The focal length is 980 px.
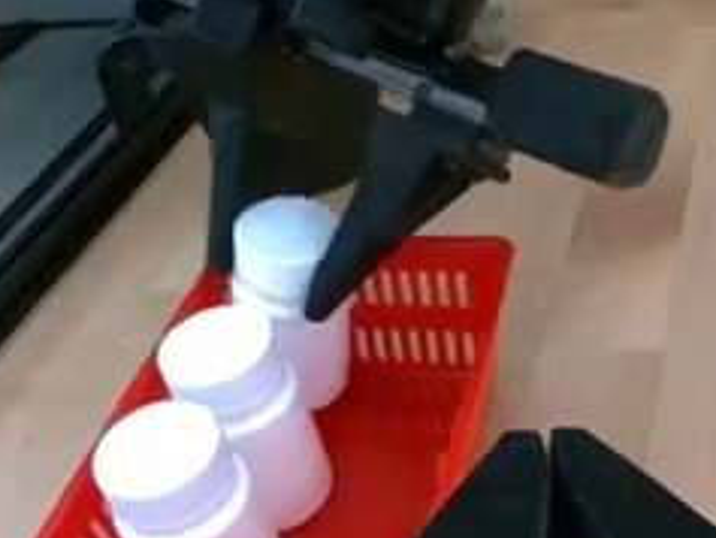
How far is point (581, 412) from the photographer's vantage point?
34.4 cm

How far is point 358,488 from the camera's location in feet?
1.101

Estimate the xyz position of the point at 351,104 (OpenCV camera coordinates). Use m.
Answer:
(-0.001, -0.057, 0.346)

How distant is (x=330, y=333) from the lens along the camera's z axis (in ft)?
1.117

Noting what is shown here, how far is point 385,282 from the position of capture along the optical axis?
1.170 feet

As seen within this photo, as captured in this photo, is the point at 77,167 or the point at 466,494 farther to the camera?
the point at 77,167

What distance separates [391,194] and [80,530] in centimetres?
13.2

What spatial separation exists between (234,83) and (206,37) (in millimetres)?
17

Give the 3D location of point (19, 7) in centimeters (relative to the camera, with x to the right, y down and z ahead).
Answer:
(-110.9, -86.0, 335.1)

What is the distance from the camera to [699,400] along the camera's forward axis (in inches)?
13.27

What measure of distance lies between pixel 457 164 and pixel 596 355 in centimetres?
10.4

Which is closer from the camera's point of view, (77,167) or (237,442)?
(237,442)

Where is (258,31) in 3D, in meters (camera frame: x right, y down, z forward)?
(-0.030, -0.073, 0.309)

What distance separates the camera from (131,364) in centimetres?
41.7

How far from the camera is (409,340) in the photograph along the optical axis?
0.361m

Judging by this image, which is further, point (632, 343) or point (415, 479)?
point (632, 343)

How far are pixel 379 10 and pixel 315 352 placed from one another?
117 millimetres

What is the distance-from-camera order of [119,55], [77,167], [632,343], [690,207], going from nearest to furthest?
[632,343] < [690,207] < [77,167] < [119,55]

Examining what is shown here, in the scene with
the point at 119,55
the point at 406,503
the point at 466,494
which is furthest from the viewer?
the point at 119,55

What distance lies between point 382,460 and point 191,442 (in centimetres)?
9.5

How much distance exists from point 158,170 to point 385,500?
0.281 meters

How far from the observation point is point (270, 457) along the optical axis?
0.986ft

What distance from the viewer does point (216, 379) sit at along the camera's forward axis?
11.38 inches
